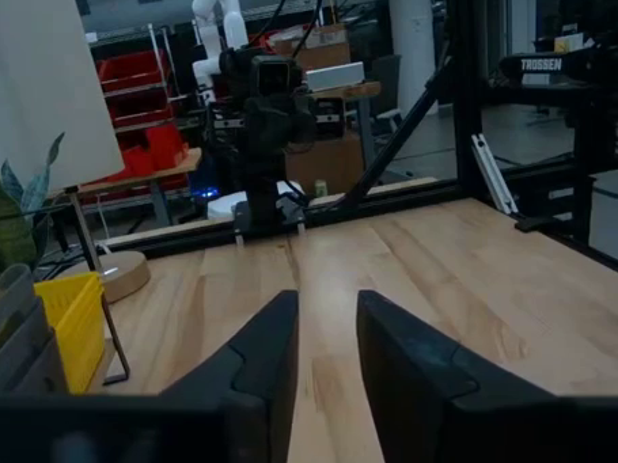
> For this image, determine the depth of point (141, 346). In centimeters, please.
49.8cm
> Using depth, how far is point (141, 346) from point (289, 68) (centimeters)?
40.0cm
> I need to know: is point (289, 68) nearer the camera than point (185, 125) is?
yes
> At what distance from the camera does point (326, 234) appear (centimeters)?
74.2cm
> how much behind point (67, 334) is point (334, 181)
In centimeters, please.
246.1cm
